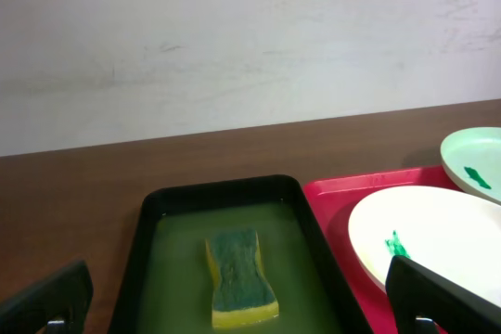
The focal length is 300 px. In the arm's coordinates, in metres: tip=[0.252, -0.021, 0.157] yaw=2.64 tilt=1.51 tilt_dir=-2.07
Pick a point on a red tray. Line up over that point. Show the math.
Red tray: pixel (334, 194)
Where the gripper would land: below the picture
Gap right in the picture ≈ 0.113 m
Gap up in the picture ≈ 0.266 m
Picture right, in the arm's axes = (cos(yaw), sin(yaw)) = (cos(2.64), sin(2.64)) = (-0.877, 0.481)
Picture up, in the arm's axes = (-sin(yaw), cos(yaw)) = (-0.481, -0.877)
Move = gap right * picture right + gap up * picture up = 0.113 * (-0.877, 0.481) + 0.266 * (-0.481, -0.877) = (-0.227, -0.179) m
Goal = tip + move = (0.252, -0.021) + (-0.227, -0.179) = (0.025, -0.200) m
Length of the move = sqrt((-0.227)^2 + (-0.179)^2) = 0.289 m
Lined up to begin with (within 0.02 m)? 0.289 >= 0.02, so no
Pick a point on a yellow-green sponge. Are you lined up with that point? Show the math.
Yellow-green sponge: pixel (245, 305)
Where the gripper would land: below the picture
Gap right in the picture ≈ -0.007 m
Gap up in the picture ≈ 0.089 m
Picture right, in the arm's axes = (cos(yaw), sin(yaw)) = (cos(2.64), sin(2.64)) = (-0.877, 0.481)
Picture up, in the arm's axes = (-sin(yaw), cos(yaw)) = (-0.481, -0.877)
Move = gap right * picture right + gap up * picture up = -0.007 * (-0.877, 0.481) + 0.089 * (-0.481, -0.877) = (-0.037, -0.081) m
Goal = tip + move = (0.252, -0.021) + (-0.037, -0.081) = (0.215, -0.102) m
Length of the move = sqrt((-0.037)^2 + (-0.081)^2) = 0.089 m
Lined up (within 0.02 m)? 0.089 >= 0.02, so no
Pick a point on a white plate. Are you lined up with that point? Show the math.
White plate: pixel (464, 236)
Where the gripper would land: below the picture
Gap right in the picture ≈ 0.227 m
Gap up in the picture ≈ 0.174 m
Picture right, in the arm's axes = (cos(yaw), sin(yaw)) = (cos(2.64), sin(2.64)) = (-0.877, 0.481)
Picture up, in the arm's axes = (-sin(yaw), cos(yaw)) = (-0.481, -0.877)
Move = gap right * picture right + gap up * picture up = 0.227 * (-0.877, 0.481) + 0.174 * (-0.481, -0.877) = (-0.283, -0.043) m
Goal = tip + move = (0.252, -0.021) + (-0.283, -0.043) = (-0.031, -0.064) m
Length of the move = sqrt((-0.283)^2 + (-0.043)^2) = 0.286 m
Lined up (within 0.02 m)? 0.286 >= 0.02, so no
